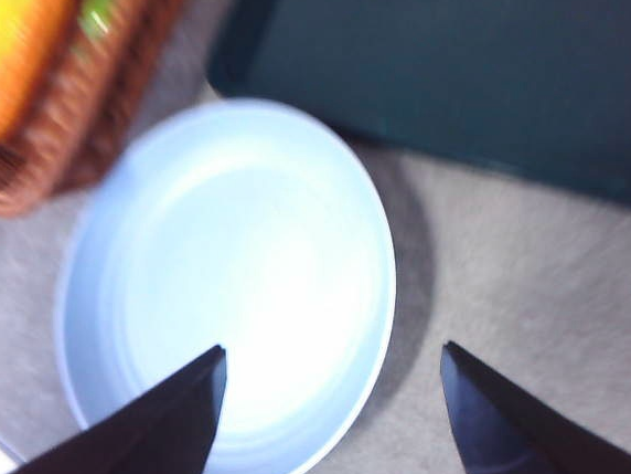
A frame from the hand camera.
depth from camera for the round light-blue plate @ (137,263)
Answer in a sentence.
From where the picture was taken, the round light-blue plate @ (137,263) is about 310 mm away.
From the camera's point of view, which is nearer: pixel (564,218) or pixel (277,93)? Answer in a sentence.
In the depth comparison of pixel (564,218) and pixel (277,93), the closer one is pixel (564,218).
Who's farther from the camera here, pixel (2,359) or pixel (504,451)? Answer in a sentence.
Comparing pixel (504,451) and pixel (2,359), the more distant object is pixel (2,359).
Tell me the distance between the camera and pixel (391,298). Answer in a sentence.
Judging by eye, pixel (391,298) is 221 mm from the camera.
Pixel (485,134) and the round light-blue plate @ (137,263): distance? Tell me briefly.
Straight-line distance, pixel (485,134) to the round light-blue plate @ (137,263): 214 mm.
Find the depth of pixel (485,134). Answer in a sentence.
The distance from the camera to pixel (485,134) is 233 mm.
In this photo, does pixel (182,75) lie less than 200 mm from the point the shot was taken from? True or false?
false
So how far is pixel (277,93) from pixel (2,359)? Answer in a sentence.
The Euclidean distance from pixel (277,93) to pixel (2,359) measures 252 mm.
